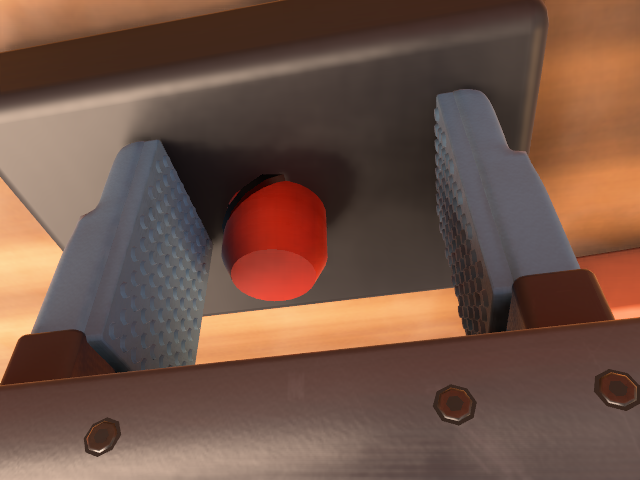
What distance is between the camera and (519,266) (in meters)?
0.079

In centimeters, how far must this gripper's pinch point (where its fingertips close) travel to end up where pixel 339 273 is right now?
3.9

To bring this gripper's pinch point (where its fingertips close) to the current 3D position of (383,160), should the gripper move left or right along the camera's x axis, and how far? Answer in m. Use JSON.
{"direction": "right", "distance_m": 0.018}

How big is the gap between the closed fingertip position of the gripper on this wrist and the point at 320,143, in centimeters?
1.1

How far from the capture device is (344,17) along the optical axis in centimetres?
11.1

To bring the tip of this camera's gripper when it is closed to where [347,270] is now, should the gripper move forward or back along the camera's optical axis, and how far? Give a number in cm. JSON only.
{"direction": "forward", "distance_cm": 2.8}

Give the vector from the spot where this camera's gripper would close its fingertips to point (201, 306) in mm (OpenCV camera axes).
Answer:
(-27, 31, 2)

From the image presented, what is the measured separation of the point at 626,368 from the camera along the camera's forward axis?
6.0 cm

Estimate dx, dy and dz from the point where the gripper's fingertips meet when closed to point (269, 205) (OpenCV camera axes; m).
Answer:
(-0.009, 0.007, -0.006)

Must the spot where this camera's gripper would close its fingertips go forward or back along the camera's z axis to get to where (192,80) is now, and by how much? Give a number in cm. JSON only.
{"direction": "back", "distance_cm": 2.0}

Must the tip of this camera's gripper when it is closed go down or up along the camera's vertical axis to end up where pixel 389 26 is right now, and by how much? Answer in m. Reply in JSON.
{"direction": "up", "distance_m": 0.027}

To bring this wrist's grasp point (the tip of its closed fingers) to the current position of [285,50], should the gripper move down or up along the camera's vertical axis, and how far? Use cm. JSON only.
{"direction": "up", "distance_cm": 2.3}

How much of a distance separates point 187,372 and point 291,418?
0.63 inches

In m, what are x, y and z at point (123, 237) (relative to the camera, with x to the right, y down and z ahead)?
(-0.037, 0.000, 0.100)

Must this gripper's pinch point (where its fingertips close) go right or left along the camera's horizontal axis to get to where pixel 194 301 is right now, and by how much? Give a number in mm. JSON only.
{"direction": "left", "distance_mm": 27}

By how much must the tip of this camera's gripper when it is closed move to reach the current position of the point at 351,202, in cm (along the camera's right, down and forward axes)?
(1.1, 0.5, 0.7)

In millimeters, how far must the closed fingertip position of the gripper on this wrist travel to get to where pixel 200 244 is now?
33

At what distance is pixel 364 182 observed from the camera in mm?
132

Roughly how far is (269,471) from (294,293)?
0.242 feet

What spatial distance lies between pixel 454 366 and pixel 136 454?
40mm
